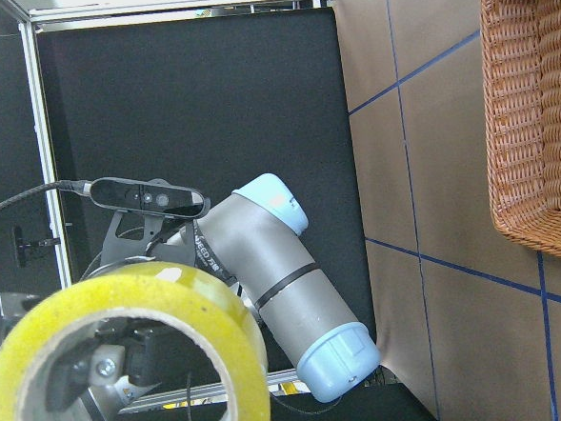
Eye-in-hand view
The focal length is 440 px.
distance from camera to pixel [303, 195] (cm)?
140.6
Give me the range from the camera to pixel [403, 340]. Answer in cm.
119.6
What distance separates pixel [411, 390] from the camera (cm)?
119.3
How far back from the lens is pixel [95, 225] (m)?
1.336
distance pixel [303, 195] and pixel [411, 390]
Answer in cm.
63.8
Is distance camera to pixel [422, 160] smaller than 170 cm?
yep
